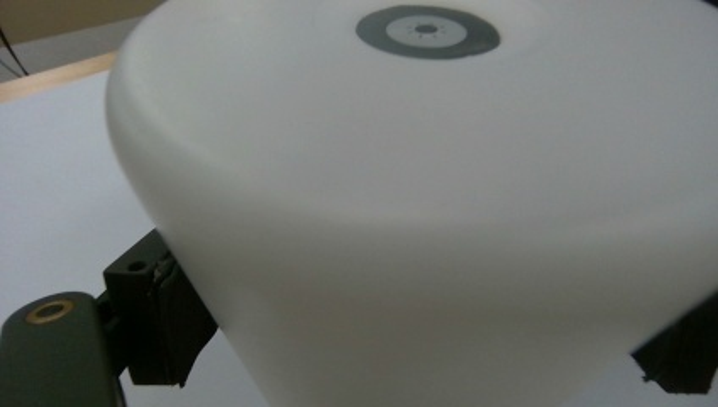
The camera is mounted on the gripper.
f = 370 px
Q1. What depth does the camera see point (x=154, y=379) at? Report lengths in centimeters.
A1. 7.5

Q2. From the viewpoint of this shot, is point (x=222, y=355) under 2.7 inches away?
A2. No

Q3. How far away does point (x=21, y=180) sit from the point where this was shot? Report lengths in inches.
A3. 9.0

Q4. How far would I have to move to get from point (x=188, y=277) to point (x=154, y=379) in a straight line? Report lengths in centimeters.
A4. 2.3

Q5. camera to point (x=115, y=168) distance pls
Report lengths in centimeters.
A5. 23.9

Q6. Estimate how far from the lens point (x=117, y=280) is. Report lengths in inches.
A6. 2.7

